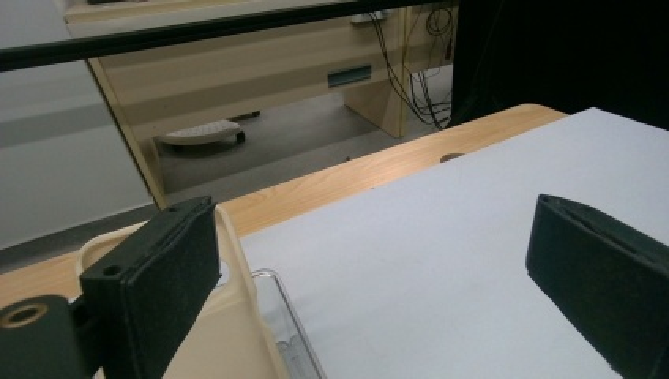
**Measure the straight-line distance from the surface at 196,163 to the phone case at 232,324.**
~1.699 metres

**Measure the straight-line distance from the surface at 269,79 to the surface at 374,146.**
~0.648 metres

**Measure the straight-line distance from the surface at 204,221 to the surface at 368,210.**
~0.283 metres

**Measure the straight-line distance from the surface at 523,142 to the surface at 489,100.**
~1.096 metres

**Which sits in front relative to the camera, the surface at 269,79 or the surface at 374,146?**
The surface at 269,79

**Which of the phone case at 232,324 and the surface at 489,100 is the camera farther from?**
The surface at 489,100

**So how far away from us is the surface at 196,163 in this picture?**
~1.741 metres

